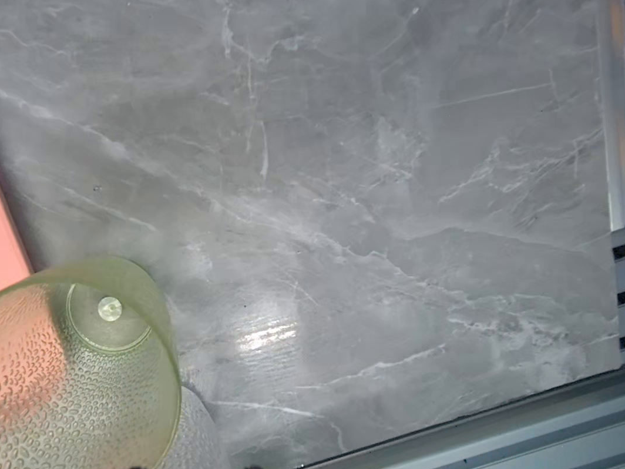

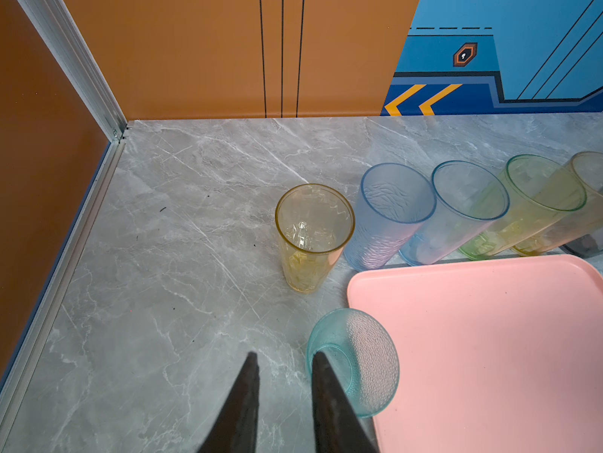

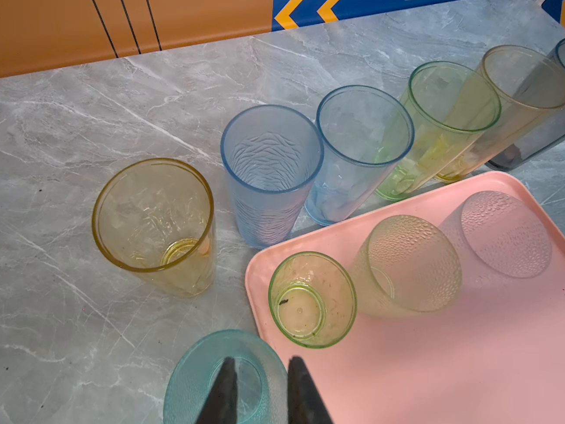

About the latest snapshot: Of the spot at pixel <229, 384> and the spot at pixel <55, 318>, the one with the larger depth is the spot at pixel <55, 318>.
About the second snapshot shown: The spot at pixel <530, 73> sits 0.581 meters from the camera.
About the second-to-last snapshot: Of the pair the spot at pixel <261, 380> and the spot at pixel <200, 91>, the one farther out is the spot at pixel <200, 91>.
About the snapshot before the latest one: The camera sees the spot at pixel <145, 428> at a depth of 0.273 meters.
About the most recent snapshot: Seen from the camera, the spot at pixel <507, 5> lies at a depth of 0.610 meters.
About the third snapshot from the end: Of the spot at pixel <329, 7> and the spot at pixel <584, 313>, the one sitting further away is the spot at pixel <584, 313>.
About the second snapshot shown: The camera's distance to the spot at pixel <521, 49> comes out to 0.537 meters.
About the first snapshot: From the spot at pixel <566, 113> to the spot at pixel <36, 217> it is 0.297 meters.
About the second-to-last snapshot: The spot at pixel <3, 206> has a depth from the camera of 0.316 meters.
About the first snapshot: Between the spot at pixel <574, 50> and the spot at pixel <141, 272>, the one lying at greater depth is the spot at pixel <574, 50>.
